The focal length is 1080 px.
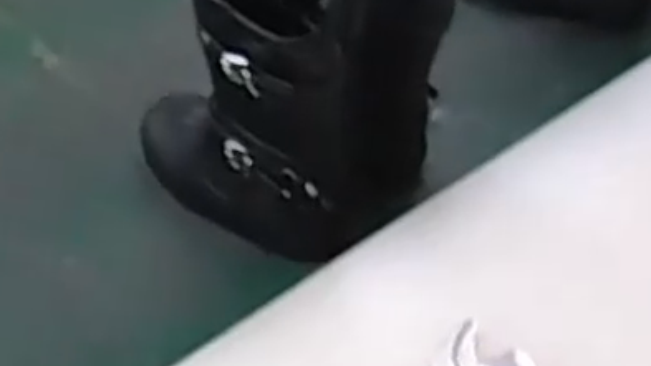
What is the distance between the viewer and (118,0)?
0.925 metres

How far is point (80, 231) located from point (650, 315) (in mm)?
350

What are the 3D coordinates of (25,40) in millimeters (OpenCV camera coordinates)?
(-235, -113, 882)

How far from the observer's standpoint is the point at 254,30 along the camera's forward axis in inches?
21.19

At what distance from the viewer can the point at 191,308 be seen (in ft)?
2.107

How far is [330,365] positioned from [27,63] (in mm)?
434

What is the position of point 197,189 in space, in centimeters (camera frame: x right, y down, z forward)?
(-7.9, 0.4, 68.8)

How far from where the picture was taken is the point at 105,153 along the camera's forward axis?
750mm

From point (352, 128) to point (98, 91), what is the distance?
0.252 meters

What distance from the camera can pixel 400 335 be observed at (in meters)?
0.540

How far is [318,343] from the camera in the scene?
543 millimetres

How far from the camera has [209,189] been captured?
2.231 feet

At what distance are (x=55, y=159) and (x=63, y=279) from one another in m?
0.115

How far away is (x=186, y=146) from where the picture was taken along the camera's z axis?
0.694 m

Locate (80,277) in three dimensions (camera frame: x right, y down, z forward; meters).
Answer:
(-0.144, 0.056, 0.662)

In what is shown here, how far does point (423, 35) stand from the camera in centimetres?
63.0
